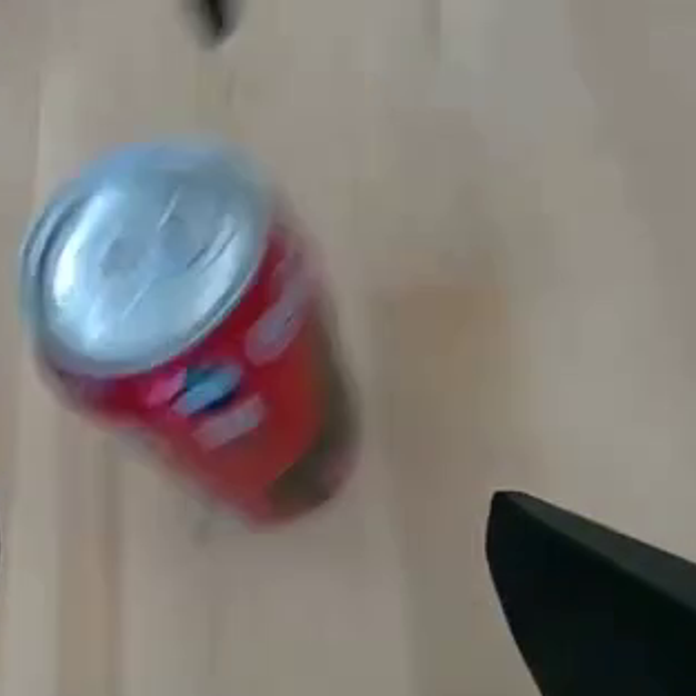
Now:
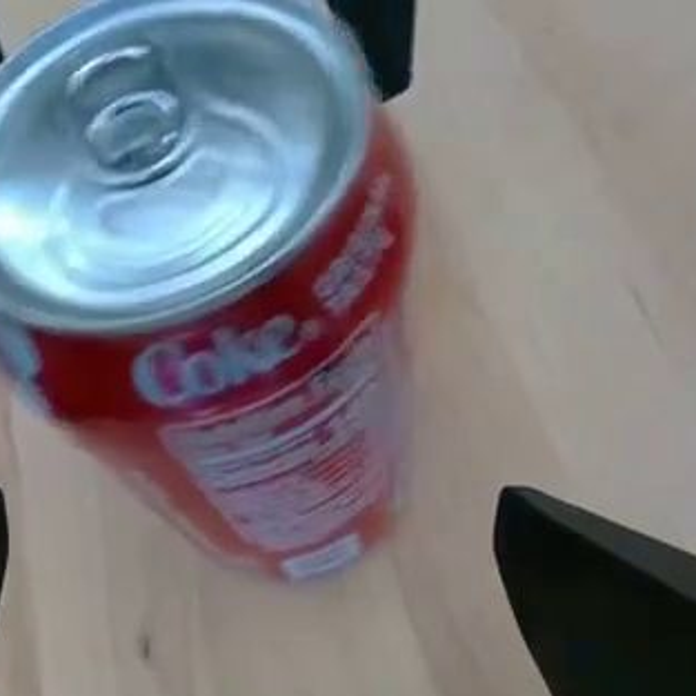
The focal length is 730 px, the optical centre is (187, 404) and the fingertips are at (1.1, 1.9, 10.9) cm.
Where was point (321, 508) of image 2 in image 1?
[285, 470]
